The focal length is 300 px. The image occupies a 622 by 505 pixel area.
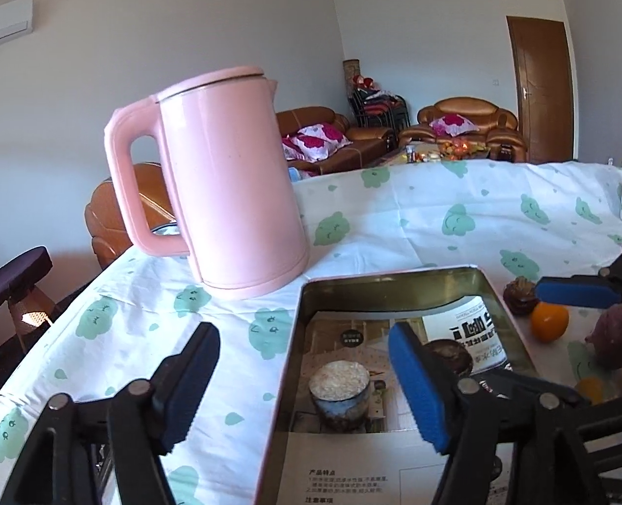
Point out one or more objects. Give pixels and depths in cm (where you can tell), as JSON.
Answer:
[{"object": "purple fruit", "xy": [615, 340]}, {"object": "tall pink kettle", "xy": [232, 188], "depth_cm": 27.0}, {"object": "metal tin tray", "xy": [389, 289], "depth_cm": 23.8}, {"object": "dark round fruit", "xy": [450, 353], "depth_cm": 17.0}, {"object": "small brown fruit", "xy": [520, 294], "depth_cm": 21.2}]

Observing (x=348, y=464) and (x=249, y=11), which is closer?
(x=348, y=464)

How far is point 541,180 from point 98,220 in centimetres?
194.4

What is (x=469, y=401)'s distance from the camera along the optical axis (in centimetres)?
6.7

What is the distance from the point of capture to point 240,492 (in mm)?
131

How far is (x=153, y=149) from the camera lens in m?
2.094

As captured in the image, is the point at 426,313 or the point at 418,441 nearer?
the point at 418,441

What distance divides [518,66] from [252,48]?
11.150 ft

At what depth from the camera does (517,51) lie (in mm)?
2577

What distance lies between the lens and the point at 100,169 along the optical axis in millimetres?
1765

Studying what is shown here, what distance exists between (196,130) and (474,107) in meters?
3.923

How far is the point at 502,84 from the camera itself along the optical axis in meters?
2.948

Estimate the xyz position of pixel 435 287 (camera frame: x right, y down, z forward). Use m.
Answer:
(0.102, 0.029, 0.231)

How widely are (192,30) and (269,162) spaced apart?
2859mm

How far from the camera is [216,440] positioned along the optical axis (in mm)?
165

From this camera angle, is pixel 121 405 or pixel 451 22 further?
pixel 451 22

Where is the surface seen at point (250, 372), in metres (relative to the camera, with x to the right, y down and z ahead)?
(-0.047, 0.095, 0.220)

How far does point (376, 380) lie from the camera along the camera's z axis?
196 mm
